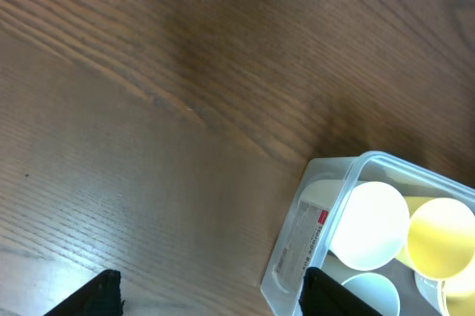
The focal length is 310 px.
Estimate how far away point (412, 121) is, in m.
0.366
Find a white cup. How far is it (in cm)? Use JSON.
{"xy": [370, 236], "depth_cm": 27.2}
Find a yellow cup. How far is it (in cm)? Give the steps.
Location: (438, 250)
Edge pixels: (432, 278), (446, 197)
Span in pixels = √((446 - 432)² + (278 - 197)²) = 82 px
Actual span ≈ 7.6 cm
Distance = focal length · actual span / span in pixels = 310 · 7.6 / 82 = 28.7 cm
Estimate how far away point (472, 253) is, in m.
0.286
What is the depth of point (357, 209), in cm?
26.7
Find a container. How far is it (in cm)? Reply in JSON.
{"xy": [310, 223], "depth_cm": 28.6}
